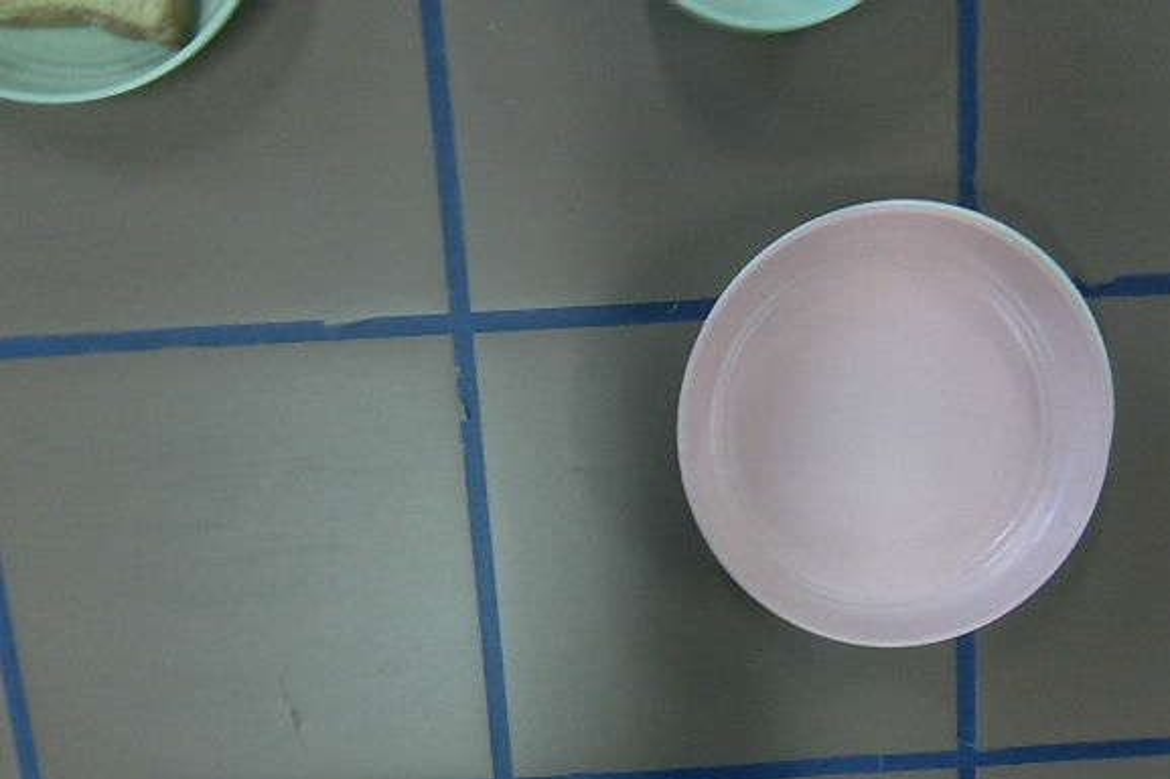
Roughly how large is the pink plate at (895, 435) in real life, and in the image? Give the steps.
Actual size ≈ 20.6 cm
Opposite edges: (895, 201), (895, 644)
Apparent size = 644 - 201 = 443 px
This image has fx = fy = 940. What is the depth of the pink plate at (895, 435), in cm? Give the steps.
Depth = focal length · actual size / apparent size = 940 · 20.6 / 443 = 43.7 cm
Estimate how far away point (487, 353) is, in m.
0.451
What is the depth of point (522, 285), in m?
0.446
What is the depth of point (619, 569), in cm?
47.2
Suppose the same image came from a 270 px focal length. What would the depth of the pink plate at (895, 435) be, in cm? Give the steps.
Depth = focal length · actual size / apparent size = 270 · 20.6 / 443 = 12.6 cm
